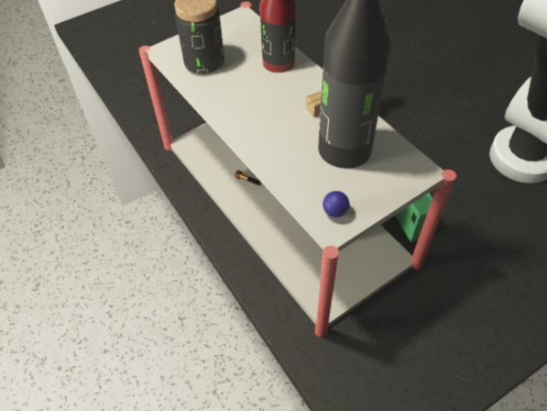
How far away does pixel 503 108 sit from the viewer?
1.165 meters

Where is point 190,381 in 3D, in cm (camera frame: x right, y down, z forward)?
(-24.3, 50.9, 160.2)

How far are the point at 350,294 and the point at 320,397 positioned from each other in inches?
6.78

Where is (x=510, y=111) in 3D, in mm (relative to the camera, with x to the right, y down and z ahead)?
(416, -165, 977)

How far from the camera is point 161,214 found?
1.957 m

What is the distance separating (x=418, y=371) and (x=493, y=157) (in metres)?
0.457

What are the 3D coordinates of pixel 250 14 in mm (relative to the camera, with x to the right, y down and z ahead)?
(-41, -338, 978)

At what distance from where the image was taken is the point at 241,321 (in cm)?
171.0

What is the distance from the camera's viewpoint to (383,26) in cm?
60.7

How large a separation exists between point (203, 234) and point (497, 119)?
0.648 meters

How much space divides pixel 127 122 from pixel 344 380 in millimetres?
687

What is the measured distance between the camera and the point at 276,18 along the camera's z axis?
803 mm

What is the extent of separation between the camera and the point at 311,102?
809 mm

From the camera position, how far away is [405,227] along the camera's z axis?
979 millimetres

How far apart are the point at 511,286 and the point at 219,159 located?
570mm

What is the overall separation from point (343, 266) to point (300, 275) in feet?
0.245

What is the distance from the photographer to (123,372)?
162.2 centimetres

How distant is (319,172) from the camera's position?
29.92 inches
